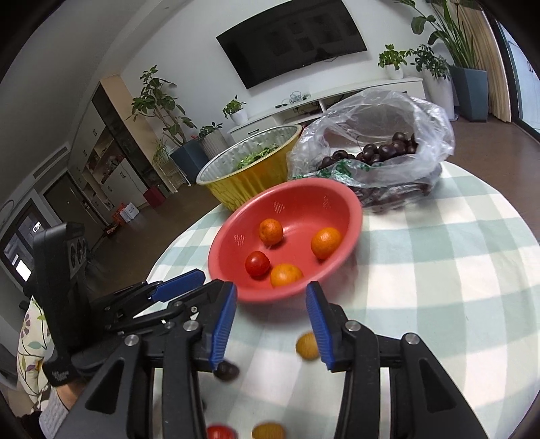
Prompt: How wide is the round red tomato seen at x=257, y=264, for grasping purposes?
Response: ~3.2 cm.

Prompt: Report the depth value at the tan fruit seen at x=306, y=345.
Response: ~16.3 cm.

Prompt: The round red tomato seen at x=257, y=264 — depth?
Response: ~26.2 cm.

